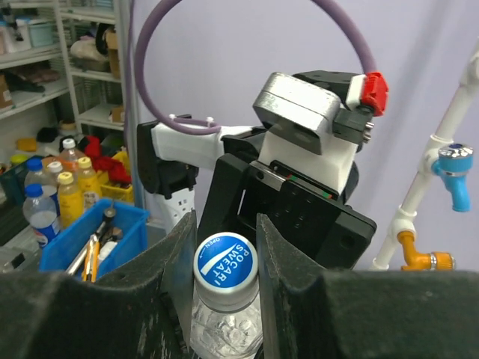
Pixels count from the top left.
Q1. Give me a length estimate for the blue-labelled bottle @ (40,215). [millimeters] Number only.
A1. 137

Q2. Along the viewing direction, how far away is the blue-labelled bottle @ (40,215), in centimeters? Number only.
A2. 66

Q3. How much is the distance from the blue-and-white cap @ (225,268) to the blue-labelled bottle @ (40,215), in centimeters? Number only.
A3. 71

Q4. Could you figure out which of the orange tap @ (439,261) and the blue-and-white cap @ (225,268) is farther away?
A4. orange tap

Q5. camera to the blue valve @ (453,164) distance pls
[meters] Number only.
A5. 0.38

